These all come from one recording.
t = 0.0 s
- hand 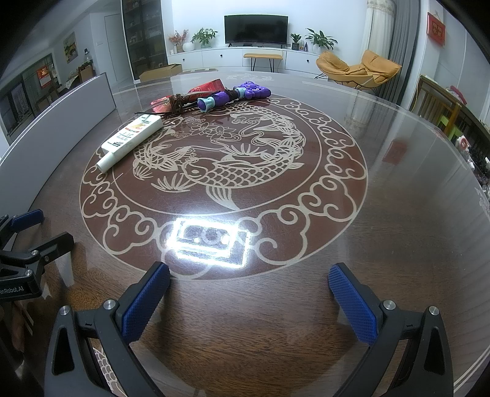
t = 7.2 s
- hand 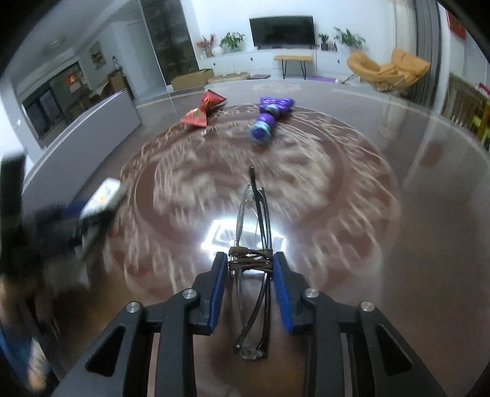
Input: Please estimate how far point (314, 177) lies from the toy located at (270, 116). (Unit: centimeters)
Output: ~11.9 centimeters
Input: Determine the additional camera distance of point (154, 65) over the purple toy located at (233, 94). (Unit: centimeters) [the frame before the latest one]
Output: The gap is 199.1 centimeters.
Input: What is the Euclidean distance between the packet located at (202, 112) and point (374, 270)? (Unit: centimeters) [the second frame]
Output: ~32.8 centimeters
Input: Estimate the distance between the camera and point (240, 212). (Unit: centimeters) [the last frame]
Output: The camera is 17.2 centimeters from point (240, 212).
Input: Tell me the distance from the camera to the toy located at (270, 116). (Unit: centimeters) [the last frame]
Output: 24.2 centimeters from the camera.
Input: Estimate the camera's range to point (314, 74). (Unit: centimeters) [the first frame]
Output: About 201.0 centimeters.
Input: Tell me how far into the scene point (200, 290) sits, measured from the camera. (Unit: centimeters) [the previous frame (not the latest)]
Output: 10.8 centimeters.
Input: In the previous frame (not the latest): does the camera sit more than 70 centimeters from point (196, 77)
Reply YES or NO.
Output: NO
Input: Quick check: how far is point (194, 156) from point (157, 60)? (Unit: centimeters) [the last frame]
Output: 393.1 centimeters or so.
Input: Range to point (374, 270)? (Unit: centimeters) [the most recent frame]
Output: The camera is 11.8 centimeters from point (374, 270).
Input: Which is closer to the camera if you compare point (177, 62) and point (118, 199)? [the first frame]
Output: The nearer one is point (118, 199).
